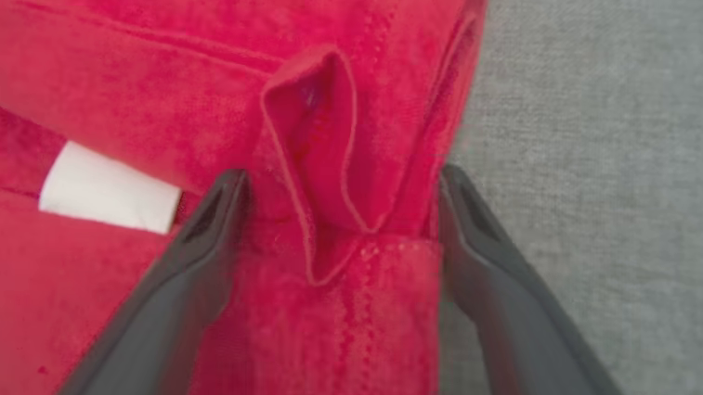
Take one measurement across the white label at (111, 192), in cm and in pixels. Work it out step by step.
Physical span ~ 1.3 cm
Edges: (99, 222), (124, 164)
Span in the image = sqrt((124 - 99)**2 + (222 - 164)**2) = 63 px
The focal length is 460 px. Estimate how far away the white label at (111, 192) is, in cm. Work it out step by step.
Depth = focal length * physical span / span in the image = 460 * 1.3 / 63 = 9.5 cm
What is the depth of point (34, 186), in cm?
10.3
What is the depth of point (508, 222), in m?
0.09
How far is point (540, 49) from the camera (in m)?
0.10
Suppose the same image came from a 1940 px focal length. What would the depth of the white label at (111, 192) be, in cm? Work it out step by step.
Depth = focal length * physical span / span in the image = 1940 * 1.3 / 63 = 40.0 cm
